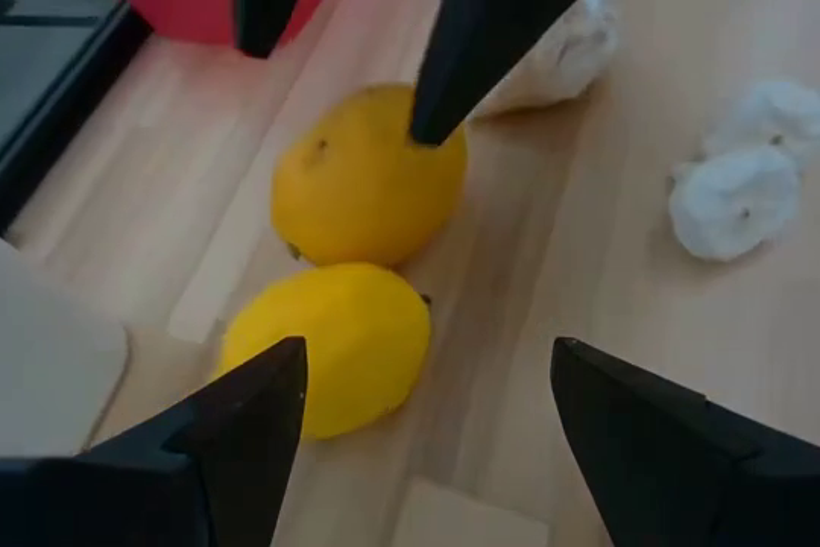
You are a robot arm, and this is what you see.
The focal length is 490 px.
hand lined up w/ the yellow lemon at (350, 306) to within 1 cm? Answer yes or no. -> No
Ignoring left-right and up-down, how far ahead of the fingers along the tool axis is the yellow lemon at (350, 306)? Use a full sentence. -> In the pointing direction, the distance still to close between the jaws and the yellow lemon at (350, 306) is 3.5 cm.
